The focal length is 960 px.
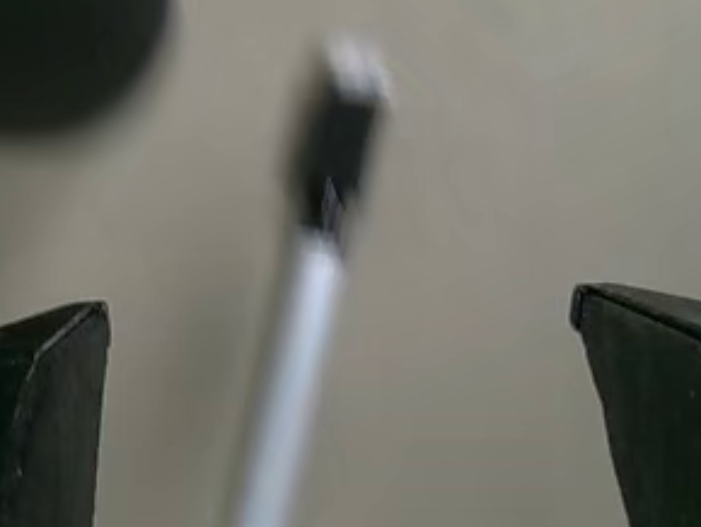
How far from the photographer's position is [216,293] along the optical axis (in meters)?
0.20

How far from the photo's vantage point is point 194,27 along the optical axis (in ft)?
0.63

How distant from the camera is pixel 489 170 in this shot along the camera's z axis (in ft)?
0.63

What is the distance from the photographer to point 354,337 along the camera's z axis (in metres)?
0.19

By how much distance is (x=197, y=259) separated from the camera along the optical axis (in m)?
0.20

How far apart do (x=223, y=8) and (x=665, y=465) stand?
13.7 centimetres

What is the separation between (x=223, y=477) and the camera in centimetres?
19.6

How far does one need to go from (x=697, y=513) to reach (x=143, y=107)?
0.467ft

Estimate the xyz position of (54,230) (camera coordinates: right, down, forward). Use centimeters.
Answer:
(-6.2, -0.7, 19.6)

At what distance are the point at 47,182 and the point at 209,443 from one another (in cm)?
6.4

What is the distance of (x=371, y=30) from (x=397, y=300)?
55 mm

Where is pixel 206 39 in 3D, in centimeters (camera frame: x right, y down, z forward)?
(-3.0, -4.6, 19.3)

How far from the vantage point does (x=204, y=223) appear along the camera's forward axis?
194 mm

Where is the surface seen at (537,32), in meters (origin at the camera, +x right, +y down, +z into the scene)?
(0.036, -0.045, 0.190)

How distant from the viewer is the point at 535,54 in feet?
0.62

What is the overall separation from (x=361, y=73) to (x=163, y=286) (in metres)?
0.06

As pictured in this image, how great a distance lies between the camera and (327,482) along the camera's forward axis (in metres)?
0.20
